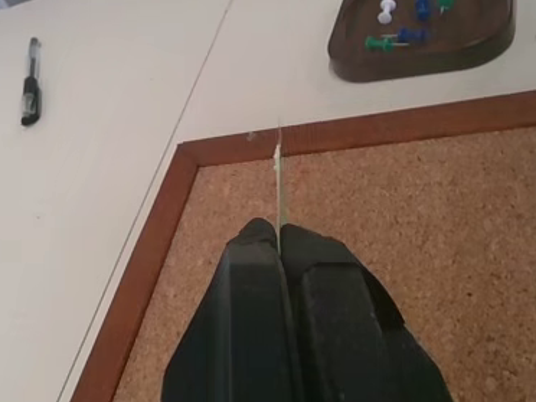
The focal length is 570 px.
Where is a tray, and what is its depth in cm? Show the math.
Position in the image: (489, 33)
Edge pixels: (331, 33), (513, 1)
Size in pixels = √((513 − 331)² + (33 − 1)²) = 185 px
Real size ≈ 9.1 cm
Distance = focal length × real size / size in pixels = 570 × 9.1 / 185 = 28.0 cm
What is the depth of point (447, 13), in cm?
28.3
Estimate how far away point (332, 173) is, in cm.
24.1
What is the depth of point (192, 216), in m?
0.260
